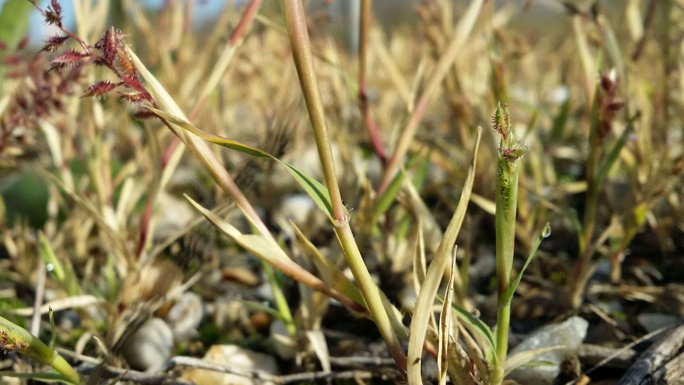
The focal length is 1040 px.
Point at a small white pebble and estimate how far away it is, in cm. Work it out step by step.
Position in the image: (231, 378)
Edges: (182, 372), (277, 372)
Span in the image = 277 - 182 = 95 px
Physical span ≈ 1.7 cm
Depth = focal length × physical span / span in the image = 1040 × 1.7 / 95 = 18.6 cm
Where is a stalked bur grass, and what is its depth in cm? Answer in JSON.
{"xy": [305, 58], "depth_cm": 12.3}
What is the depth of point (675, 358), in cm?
15.9
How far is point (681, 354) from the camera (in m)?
0.160
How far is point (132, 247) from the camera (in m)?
0.199
